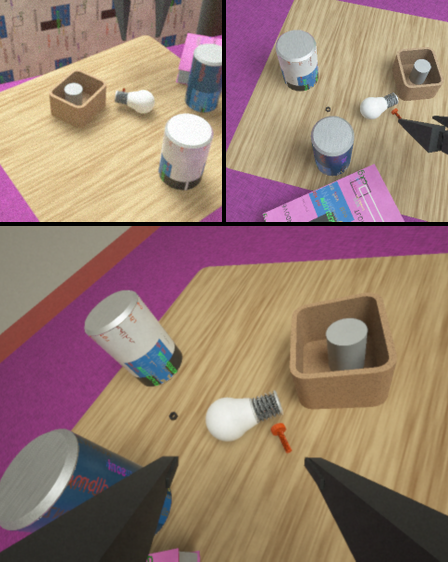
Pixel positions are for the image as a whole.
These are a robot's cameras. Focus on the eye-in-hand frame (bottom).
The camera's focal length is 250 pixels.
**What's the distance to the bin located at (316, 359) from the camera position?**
About 271 millimeters.

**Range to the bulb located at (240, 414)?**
Maybe 230 millimeters.

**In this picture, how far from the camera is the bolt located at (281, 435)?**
The bolt located at (281, 435) sits about 231 millimeters away.

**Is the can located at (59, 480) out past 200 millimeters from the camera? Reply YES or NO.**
NO

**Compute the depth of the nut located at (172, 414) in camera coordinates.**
About 308 millimeters.

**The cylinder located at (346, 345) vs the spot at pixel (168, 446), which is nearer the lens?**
The cylinder located at (346, 345) is the nearer one.

